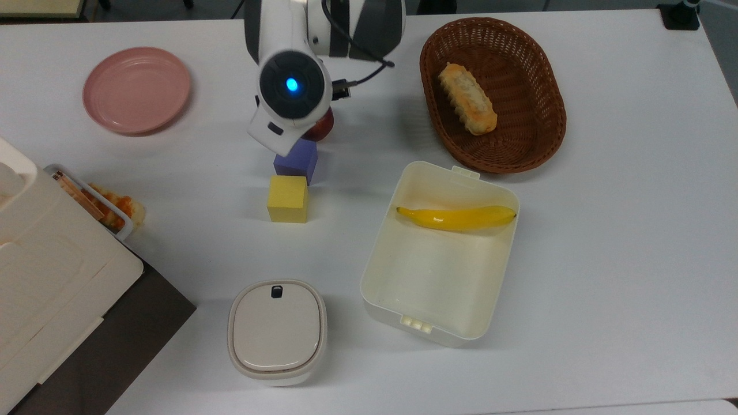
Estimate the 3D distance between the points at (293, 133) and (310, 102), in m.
0.145
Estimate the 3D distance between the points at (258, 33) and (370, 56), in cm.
13.3
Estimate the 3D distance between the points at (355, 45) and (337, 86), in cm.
20.1
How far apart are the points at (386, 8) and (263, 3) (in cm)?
13.3
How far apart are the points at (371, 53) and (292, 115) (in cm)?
12.6
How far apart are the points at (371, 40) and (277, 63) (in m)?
0.116
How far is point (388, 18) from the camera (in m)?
0.572
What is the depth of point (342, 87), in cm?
78.6
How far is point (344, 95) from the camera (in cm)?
78.8
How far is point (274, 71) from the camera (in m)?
0.536
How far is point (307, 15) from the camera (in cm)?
56.8
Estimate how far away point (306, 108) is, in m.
0.553
